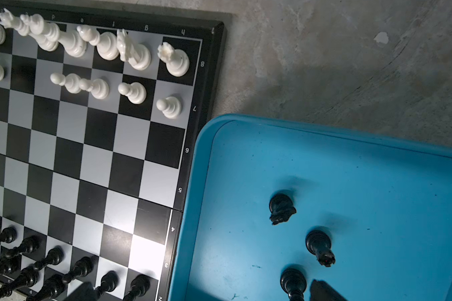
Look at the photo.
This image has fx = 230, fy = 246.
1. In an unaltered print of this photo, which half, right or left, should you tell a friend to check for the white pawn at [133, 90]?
Left.
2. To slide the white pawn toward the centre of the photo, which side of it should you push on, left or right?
Left.
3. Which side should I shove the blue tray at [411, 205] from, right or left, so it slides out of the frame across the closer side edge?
Left.
